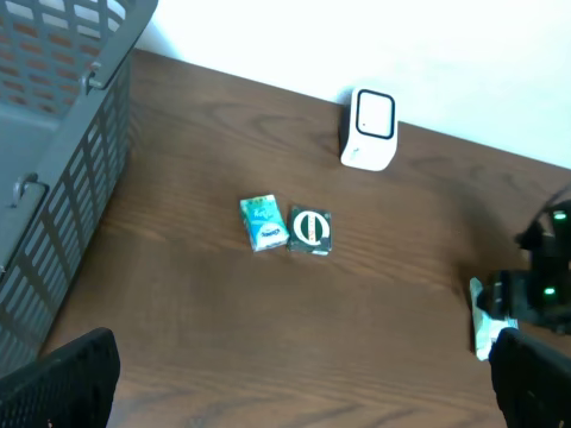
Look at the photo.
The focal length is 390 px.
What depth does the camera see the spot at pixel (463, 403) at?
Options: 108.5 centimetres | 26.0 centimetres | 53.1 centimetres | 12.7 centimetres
53.1 centimetres
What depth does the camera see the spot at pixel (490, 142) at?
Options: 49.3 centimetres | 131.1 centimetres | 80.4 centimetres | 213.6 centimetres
80.4 centimetres
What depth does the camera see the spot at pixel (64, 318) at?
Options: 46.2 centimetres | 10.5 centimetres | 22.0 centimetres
46.2 centimetres
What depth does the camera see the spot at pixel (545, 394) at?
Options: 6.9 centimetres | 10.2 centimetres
6.9 centimetres
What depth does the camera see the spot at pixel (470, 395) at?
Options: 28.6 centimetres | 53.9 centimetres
53.9 centimetres
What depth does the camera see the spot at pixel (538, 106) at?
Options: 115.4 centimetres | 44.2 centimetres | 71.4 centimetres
71.4 centimetres
